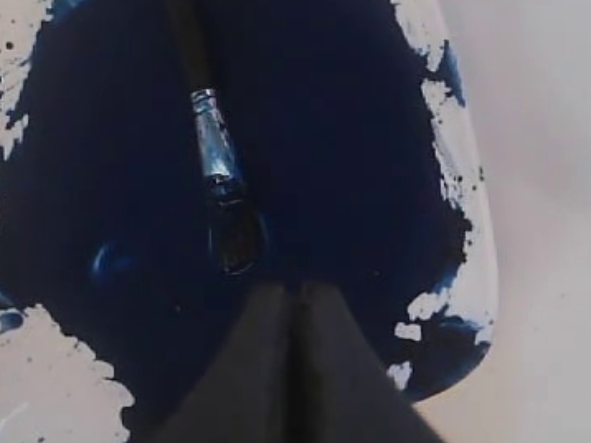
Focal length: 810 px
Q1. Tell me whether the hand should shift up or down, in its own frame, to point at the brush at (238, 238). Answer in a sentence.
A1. Move down.

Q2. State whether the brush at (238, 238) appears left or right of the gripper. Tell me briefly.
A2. Looks like left.

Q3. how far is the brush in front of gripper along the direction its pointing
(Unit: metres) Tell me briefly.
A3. Close to 0.196 m.

